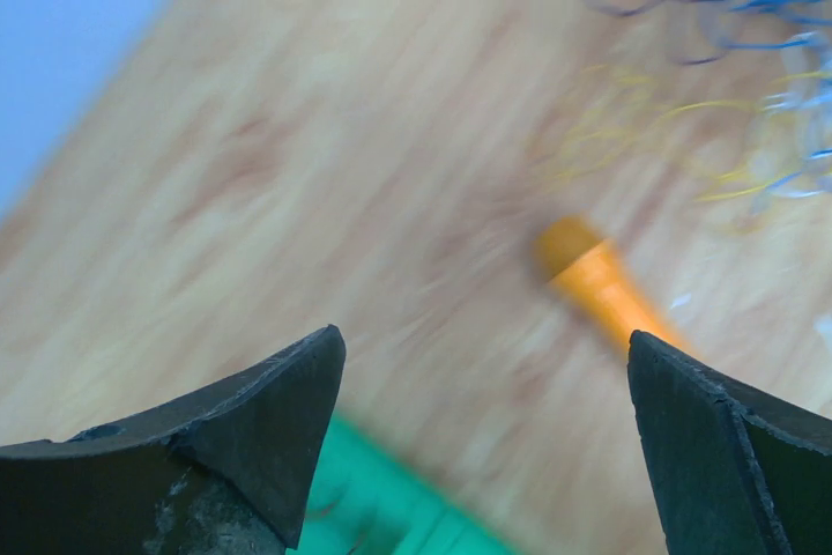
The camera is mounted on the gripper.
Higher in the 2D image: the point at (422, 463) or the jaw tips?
The jaw tips.

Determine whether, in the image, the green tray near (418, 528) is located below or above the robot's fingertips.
Below.

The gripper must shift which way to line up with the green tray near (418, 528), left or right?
Left.

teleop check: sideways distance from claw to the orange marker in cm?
Right 5.9 cm.

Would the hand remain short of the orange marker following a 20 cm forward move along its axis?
Nope.

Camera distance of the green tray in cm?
30.2 cm.

